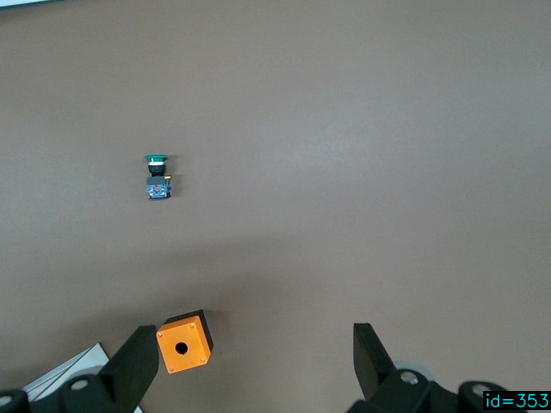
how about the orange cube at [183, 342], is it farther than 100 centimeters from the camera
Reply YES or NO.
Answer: NO
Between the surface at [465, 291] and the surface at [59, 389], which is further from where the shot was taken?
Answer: the surface at [465, 291]
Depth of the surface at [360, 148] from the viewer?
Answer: around 61.7 centimeters
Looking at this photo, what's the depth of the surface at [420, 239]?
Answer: around 63.0 centimeters
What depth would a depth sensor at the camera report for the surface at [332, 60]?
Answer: around 60.5 centimeters
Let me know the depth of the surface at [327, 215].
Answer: around 62.6 centimeters
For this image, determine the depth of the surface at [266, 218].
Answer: around 62.6 centimeters
